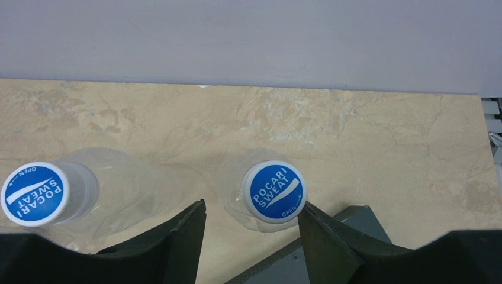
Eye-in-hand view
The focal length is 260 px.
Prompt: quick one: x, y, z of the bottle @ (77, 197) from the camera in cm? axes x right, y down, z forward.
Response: (-8.5, 2.5, 12.2)

